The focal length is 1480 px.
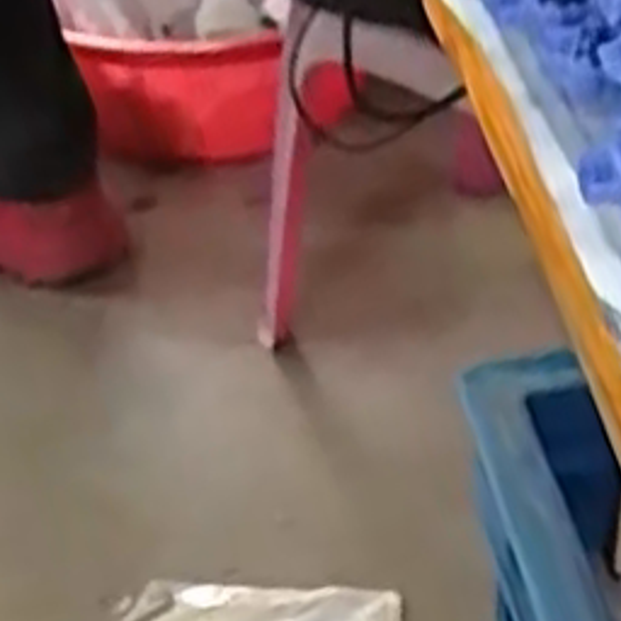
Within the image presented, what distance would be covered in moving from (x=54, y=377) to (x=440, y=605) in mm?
391

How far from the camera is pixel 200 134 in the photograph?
142.4 centimetres

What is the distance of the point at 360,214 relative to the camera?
132.7cm

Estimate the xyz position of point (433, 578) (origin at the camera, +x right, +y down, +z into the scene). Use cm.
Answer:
(8.9, 19.4, 106.2)

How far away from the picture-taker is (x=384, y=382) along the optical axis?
3.933ft

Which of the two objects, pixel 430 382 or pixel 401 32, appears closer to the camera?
pixel 401 32

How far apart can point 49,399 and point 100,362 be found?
0.193ft

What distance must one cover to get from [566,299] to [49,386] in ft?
2.616

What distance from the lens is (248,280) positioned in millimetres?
1312

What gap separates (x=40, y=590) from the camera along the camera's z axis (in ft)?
3.355

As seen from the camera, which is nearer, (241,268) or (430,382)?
(430,382)

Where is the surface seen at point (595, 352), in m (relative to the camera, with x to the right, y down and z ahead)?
(0.089, 0.013, 0.467)

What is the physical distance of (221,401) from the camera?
1.209 m

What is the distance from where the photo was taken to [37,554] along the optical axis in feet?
3.523

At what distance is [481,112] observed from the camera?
59.7cm

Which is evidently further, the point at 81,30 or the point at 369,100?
the point at 81,30

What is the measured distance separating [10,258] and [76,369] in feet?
0.495

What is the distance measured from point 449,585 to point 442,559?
0.027 meters

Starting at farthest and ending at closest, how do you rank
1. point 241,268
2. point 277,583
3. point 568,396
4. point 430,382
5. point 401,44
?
1. point 241,268
2. point 430,382
3. point 277,583
4. point 401,44
5. point 568,396

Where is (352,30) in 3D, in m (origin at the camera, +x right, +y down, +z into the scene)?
(0.025, -0.168, 0.911)

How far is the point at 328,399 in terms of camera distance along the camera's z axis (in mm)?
1204

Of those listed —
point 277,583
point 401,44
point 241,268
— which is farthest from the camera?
point 241,268

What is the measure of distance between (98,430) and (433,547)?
0.296 meters
